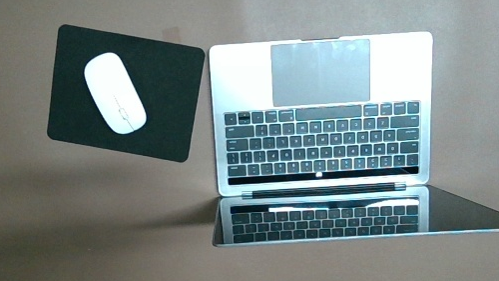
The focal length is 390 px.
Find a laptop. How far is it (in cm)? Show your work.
Location: (321, 120)
Endpoints: (215, 145), (429, 131)
Size in pixels = √((429 − 215)² + (145 − 131)²) = 214 px
Actual size ≈ 30.1 cm
Depth = focal length × actual size / size in pixels = 390 × 30.1 / 214 = 54.9 cm
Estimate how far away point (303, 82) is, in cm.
53.2
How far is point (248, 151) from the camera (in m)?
0.549
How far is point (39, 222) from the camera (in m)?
0.577
